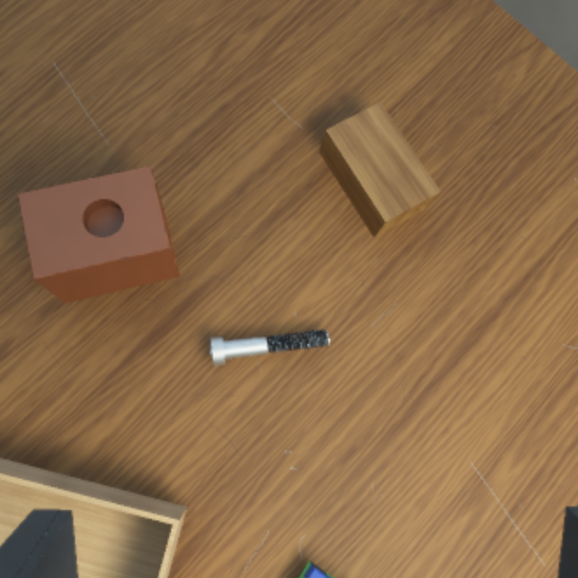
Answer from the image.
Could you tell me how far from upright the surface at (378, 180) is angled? ~90 degrees
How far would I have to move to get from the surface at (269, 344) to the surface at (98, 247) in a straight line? ~9.9 cm
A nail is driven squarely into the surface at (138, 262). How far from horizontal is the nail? ~1 degree
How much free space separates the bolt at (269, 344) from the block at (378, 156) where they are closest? ~6.3 cm
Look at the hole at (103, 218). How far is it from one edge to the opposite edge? ~1.9 cm
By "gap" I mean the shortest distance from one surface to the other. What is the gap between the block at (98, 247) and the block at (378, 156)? ~9.7 cm
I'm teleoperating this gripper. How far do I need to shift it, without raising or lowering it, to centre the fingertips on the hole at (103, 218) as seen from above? ~14.0 cm
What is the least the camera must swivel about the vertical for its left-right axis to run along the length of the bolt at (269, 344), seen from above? ~8 degrees
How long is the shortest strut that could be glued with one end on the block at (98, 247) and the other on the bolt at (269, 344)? ~3.9 cm
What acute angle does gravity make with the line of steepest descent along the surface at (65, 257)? ~90 degrees
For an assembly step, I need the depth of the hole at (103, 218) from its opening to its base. ~0.9 cm
